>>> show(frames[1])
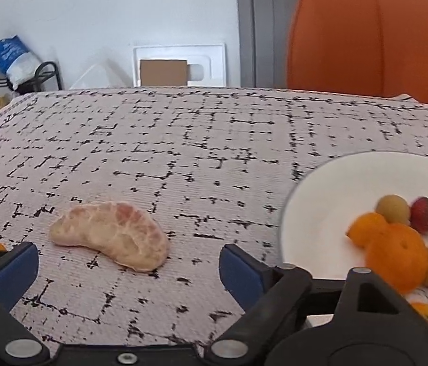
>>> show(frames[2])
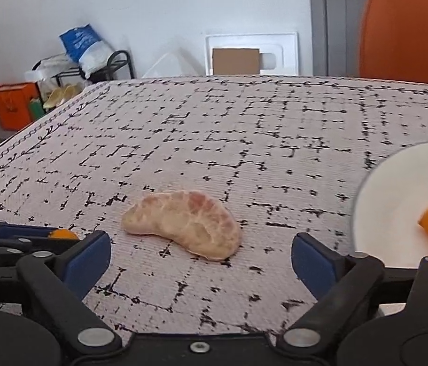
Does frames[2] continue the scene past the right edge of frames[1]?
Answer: No
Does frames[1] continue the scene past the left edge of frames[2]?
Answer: No
